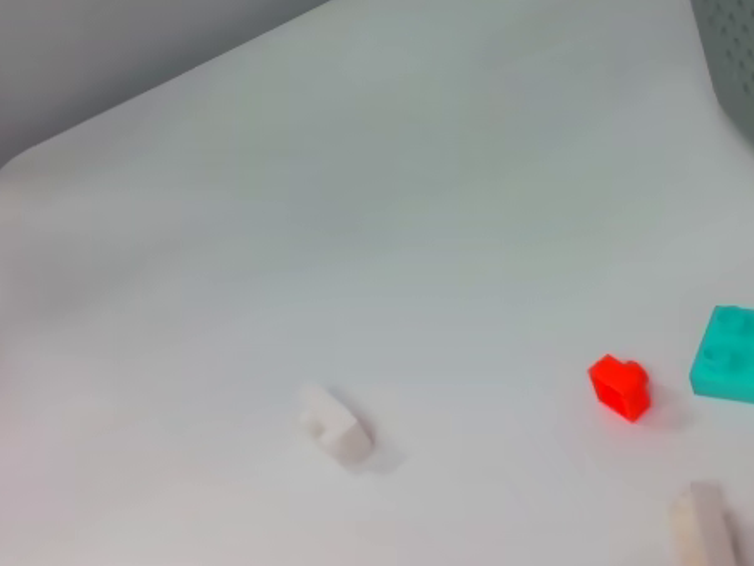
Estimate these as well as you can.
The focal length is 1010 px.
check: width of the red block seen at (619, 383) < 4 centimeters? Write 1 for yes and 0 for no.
1
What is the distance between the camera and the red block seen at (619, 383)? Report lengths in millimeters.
~323 millimeters
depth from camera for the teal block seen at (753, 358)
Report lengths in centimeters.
~31.8 centimeters
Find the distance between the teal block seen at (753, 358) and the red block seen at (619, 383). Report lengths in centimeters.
~4.2 centimeters
